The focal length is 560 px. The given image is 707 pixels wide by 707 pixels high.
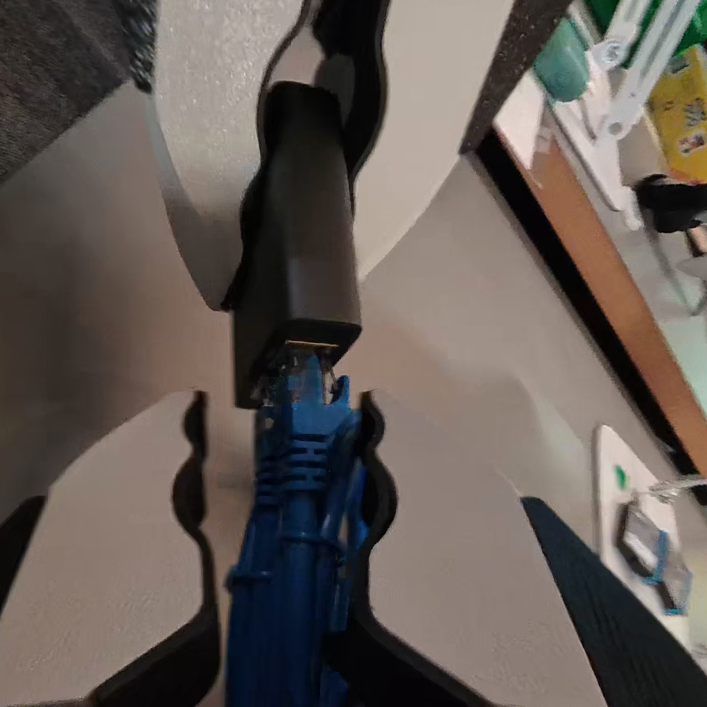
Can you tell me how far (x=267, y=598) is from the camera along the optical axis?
101 millimetres

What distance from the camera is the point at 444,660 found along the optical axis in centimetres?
6.4

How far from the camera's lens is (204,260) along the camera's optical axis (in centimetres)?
13.8

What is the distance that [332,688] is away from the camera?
95 mm

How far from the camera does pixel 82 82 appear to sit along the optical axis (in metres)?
1.090

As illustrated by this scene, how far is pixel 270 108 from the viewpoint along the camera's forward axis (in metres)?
0.133

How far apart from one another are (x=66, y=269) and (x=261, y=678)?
14.3 centimetres

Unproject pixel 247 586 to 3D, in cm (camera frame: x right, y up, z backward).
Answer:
(-2.2, -4.8, -10.5)

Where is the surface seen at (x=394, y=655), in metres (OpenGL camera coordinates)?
(0.005, -0.038, -0.065)

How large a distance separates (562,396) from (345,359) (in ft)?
0.826

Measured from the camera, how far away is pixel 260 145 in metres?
0.126

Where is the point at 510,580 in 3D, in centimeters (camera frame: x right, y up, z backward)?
(2.1, -3.2, -7.7)

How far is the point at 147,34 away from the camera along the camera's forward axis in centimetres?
10.9

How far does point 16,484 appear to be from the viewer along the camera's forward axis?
0.142m
